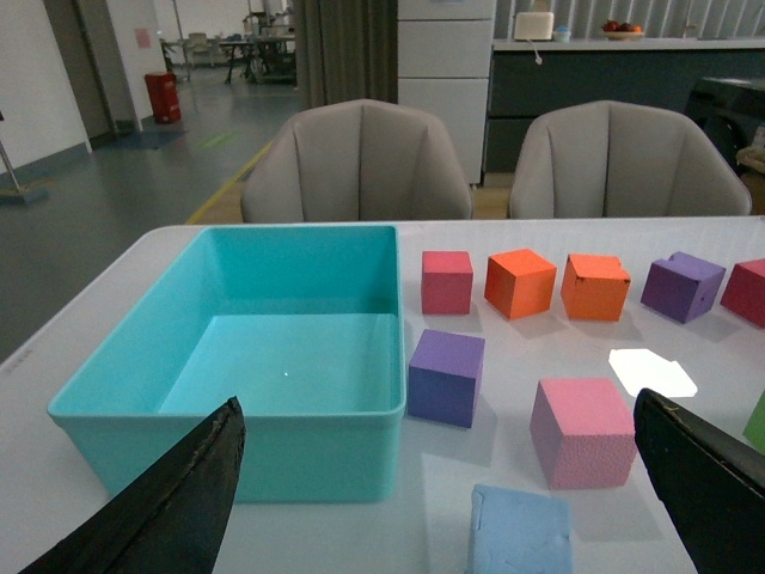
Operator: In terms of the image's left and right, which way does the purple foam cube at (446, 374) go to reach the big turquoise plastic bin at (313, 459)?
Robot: Left.
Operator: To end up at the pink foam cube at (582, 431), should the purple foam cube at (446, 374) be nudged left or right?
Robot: Right.
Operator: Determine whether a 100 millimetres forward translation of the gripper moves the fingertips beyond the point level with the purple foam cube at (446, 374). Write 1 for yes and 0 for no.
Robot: 0
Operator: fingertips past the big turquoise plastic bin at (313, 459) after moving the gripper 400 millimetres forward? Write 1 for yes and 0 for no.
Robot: 1
